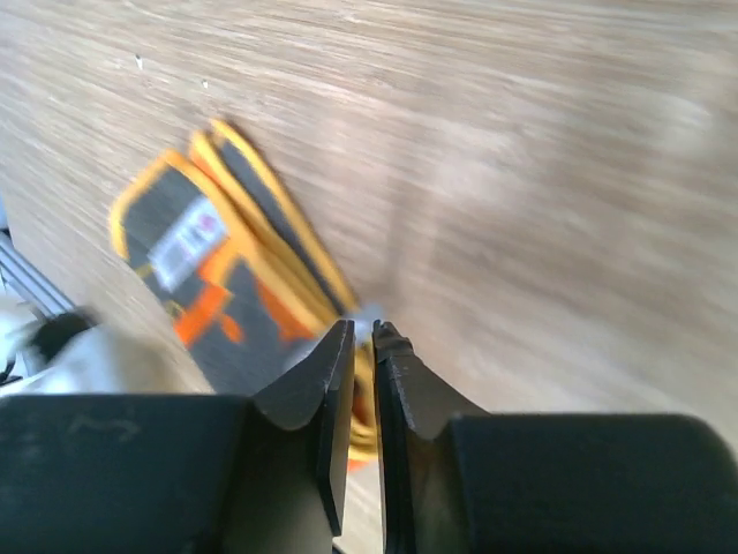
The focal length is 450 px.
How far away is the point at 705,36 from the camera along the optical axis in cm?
11.5

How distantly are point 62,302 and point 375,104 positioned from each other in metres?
0.475

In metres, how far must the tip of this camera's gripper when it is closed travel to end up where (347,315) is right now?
0.074

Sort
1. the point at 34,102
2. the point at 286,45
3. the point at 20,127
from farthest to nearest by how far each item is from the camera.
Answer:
the point at 20,127
the point at 34,102
the point at 286,45

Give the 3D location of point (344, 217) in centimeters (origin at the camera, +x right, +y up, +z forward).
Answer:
(-1.2, 2.7, 20.9)

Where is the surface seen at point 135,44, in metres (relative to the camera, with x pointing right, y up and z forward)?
(-0.141, 0.139, 0.268)

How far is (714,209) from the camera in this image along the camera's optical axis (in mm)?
124

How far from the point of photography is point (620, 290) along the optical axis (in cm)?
14.5

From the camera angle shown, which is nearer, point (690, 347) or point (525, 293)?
point (690, 347)

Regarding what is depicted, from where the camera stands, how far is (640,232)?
0.137 m

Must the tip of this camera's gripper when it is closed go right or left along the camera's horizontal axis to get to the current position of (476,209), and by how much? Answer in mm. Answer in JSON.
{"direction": "right", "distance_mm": 42}

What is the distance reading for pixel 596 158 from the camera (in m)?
0.138

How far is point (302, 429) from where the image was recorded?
62 mm

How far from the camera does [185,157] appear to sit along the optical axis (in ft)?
0.877

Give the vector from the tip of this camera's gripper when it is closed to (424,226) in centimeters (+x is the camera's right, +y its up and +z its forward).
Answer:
(2.5, 3.8, 3.4)

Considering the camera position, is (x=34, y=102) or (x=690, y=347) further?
(x=34, y=102)

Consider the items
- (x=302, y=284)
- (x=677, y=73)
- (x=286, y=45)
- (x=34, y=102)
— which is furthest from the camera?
(x=34, y=102)

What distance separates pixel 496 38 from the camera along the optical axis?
14.6 cm

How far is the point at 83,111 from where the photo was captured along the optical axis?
0.336 meters

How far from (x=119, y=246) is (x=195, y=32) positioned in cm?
16.8

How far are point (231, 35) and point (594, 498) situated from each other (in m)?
0.244

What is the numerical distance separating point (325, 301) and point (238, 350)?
0.078 metres

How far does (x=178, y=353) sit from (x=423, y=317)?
244mm

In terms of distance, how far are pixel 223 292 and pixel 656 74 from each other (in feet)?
0.738

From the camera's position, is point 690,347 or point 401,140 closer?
point 690,347

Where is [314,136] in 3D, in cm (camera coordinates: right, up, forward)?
(-2.6, 6.4, 20.5)

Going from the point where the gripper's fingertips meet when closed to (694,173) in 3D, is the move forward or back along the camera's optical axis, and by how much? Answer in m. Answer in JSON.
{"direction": "back", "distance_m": 0.025}
